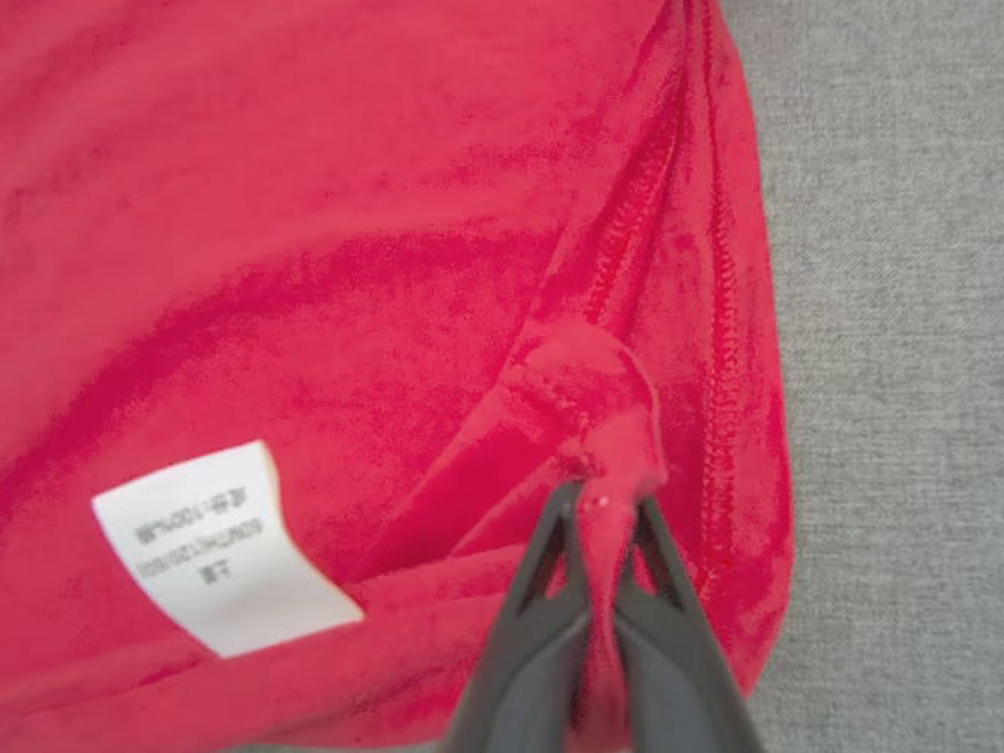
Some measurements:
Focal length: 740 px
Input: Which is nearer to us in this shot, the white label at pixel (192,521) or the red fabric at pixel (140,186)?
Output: It looks like the white label is nearer.
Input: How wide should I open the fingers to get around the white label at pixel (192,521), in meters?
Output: 0.033 m
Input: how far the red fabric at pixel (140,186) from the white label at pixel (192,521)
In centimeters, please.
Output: I get 9.6 cm.
